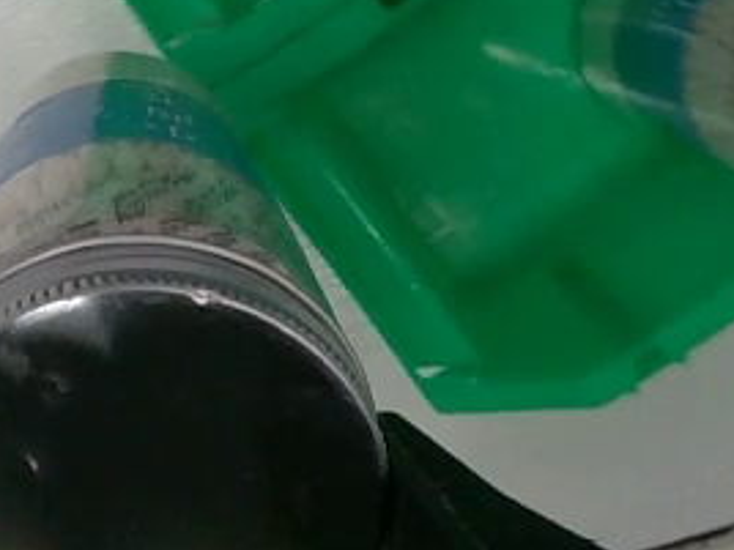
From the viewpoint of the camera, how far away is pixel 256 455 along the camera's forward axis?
0.111 m

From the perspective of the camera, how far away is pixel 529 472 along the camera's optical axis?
37.2 cm

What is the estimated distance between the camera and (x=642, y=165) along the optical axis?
1.125ft

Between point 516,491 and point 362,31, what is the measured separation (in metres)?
0.185

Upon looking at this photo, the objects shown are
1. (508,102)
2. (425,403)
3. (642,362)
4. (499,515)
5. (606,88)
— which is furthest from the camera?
(425,403)

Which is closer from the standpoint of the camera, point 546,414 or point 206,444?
point 206,444

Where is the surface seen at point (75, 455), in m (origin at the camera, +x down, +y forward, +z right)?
(0.019, 0.106, -0.030)

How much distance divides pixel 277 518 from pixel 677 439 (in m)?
0.284

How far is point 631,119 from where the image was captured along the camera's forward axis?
0.340 m

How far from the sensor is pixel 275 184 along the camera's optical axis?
29.8cm

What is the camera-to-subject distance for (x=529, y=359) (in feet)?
0.991

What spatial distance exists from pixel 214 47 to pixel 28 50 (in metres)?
0.077

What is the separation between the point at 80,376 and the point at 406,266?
0.677 feet

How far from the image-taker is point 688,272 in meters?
0.293

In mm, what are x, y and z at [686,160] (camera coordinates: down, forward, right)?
(-33, 335, 92)

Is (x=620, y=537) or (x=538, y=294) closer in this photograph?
(x=538, y=294)

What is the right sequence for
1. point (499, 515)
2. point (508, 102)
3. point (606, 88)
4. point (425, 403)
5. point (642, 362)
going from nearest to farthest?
point (499, 515), point (642, 362), point (606, 88), point (508, 102), point (425, 403)

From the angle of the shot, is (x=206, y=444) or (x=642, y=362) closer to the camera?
(x=206, y=444)

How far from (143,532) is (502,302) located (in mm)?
228

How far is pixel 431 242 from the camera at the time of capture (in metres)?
0.342

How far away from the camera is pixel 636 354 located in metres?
0.282

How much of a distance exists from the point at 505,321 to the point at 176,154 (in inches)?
7.25

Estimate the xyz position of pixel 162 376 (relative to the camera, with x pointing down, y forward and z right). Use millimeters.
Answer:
(10, 106, -21)
